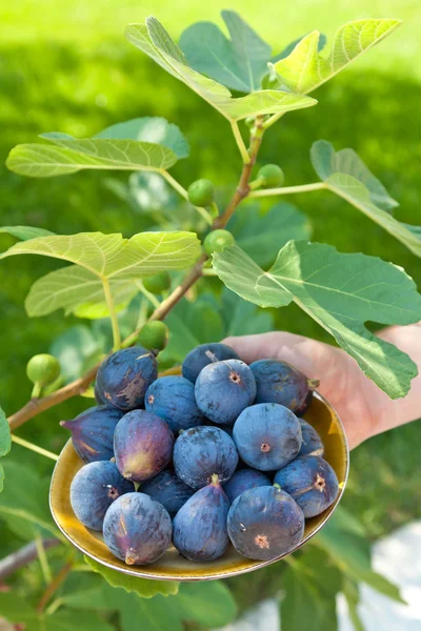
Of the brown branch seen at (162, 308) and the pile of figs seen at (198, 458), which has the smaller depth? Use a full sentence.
Measured from the camera, the closer of the brown branch seen at (162, 308) and the pile of figs seen at (198, 458) is the pile of figs.
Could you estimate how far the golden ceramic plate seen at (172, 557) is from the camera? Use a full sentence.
From the lens, the golden ceramic plate seen at (172, 557) is about 74.6 cm away.
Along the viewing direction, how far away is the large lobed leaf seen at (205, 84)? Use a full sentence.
The depth of the large lobed leaf seen at (205, 84) is 69.2 cm.
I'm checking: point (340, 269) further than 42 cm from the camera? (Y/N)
Y.
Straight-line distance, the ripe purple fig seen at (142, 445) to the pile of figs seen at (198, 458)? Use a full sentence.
The distance of the ripe purple fig seen at (142, 445) from the pile of figs seen at (198, 458) is about 3.7 cm.
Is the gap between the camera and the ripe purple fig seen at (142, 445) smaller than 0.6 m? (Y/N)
N.
